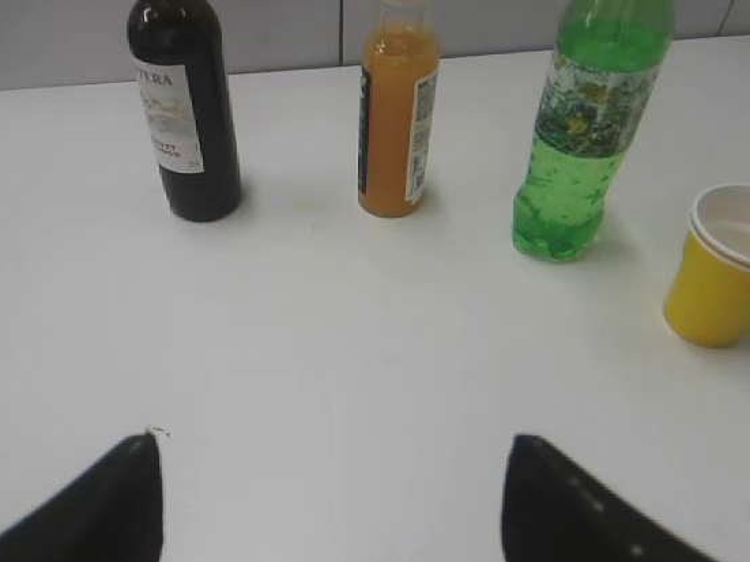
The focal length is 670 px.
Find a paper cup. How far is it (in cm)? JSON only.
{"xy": [713, 267], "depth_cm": 37.3}
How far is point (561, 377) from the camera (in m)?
0.41
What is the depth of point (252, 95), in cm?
63.5
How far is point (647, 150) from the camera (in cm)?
56.7
